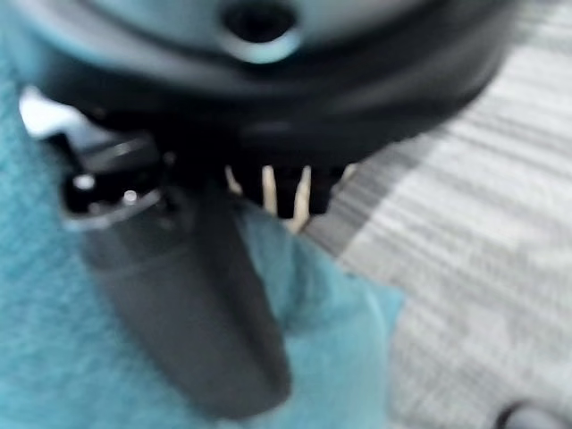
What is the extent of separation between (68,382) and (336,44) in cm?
9.3

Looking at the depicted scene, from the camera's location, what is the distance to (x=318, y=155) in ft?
0.22

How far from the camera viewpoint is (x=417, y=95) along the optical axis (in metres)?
0.05

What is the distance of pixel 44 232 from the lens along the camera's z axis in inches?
2.19

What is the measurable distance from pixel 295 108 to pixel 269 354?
0.214 ft

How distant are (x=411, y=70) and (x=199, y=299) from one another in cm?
6.3

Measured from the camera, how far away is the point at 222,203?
6.7 centimetres

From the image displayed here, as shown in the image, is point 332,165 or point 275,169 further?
point 275,169

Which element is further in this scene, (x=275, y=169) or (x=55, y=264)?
(x=275, y=169)

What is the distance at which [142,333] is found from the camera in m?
0.06

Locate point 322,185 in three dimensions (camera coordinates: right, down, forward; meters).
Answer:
(0.014, -0.015, 0.103)

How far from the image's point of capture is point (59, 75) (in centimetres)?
4.5

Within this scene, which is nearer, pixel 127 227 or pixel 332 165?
pixel 127 227

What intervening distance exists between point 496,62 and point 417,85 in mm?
20

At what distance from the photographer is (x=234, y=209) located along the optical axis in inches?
3.48

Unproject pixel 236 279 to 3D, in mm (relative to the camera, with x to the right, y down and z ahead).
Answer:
(-12, 14, 68)

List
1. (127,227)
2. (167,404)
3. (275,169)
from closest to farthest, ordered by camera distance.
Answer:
(127,227) < (167,404) < (275,169)

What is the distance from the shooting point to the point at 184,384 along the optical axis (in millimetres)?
71

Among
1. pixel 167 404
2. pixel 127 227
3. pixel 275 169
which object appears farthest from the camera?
pixel 275 169

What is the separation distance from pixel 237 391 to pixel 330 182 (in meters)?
0.07

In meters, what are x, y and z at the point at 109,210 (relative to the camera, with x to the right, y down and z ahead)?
(-0.033, -0.003, 0.051)

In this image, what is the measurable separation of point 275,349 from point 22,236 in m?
0.07

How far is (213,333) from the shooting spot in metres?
0.07
